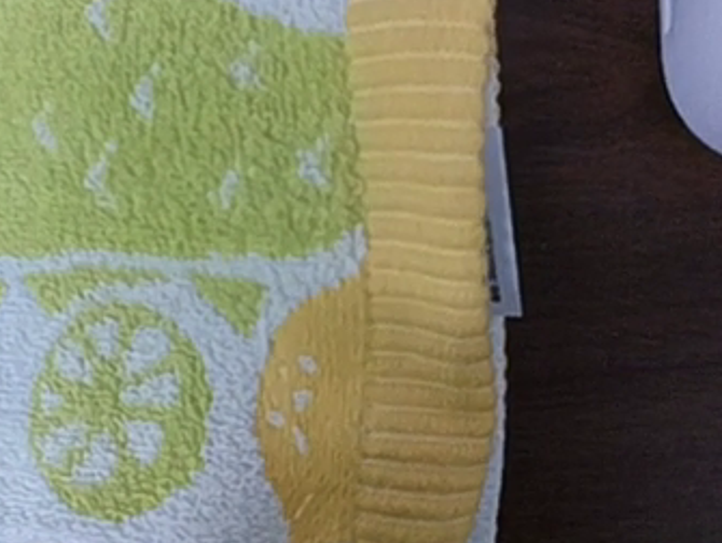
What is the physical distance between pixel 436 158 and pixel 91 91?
56mm

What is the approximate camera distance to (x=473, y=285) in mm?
97

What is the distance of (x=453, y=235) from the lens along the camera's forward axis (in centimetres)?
9.7

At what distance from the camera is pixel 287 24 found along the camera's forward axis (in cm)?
10.0

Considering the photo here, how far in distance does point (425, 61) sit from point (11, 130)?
0.232ft

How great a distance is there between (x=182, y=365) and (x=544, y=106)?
77 millimetres

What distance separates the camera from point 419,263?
99mm

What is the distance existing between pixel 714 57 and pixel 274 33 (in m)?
0.06

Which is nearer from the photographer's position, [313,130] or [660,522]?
[313,130]

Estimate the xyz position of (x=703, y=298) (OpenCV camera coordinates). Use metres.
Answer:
(0.063, 0.005, 0.124)

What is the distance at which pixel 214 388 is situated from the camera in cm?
11.2

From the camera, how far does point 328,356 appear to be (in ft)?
0.35

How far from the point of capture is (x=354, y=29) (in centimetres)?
9.8

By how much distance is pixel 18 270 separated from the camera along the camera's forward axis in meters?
0.12

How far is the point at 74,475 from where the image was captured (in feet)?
0.37

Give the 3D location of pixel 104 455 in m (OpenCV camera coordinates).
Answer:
(-0.042, 0.031, 0.113)

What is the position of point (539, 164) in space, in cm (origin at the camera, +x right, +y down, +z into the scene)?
(3.2, -1.9, 12.5)

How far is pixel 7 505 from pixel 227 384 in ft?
0.16

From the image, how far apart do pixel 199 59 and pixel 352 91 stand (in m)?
0.02

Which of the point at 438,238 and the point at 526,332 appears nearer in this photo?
the point at 438,238

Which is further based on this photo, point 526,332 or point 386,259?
point 526,332
